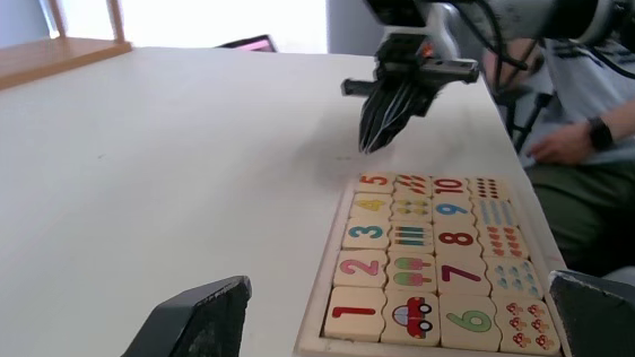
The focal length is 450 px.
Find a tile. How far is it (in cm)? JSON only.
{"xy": [410, 313], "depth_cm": 22.5}
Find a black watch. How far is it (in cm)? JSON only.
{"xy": [601, 138], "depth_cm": 88.9}
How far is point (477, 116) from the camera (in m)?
0.504
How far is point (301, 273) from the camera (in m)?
0.254
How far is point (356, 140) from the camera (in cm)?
42.6
